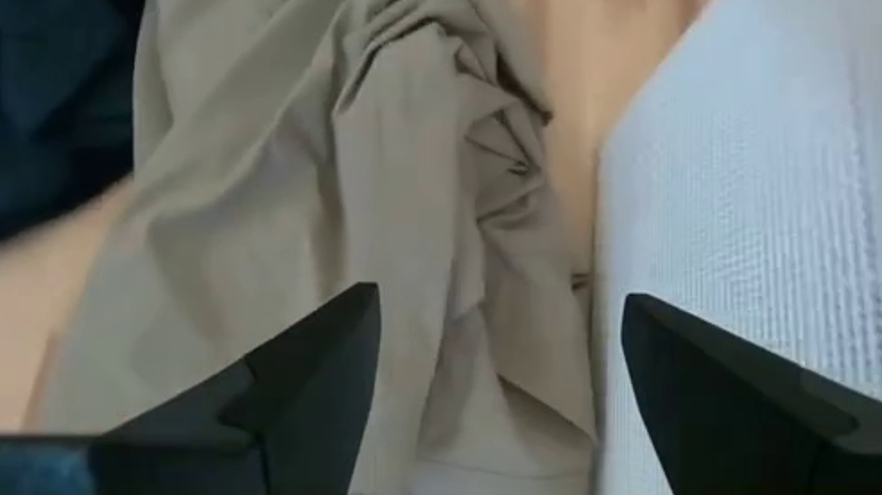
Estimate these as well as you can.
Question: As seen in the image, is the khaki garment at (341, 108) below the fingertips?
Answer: no

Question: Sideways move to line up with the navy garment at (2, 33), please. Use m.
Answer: 0.201 left

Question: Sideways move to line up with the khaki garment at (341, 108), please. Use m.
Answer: 0.056 left

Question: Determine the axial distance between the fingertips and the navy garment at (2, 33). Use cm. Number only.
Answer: 16.5

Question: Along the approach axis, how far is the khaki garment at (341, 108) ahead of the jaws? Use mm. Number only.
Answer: 153

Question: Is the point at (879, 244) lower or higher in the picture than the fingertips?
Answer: higher

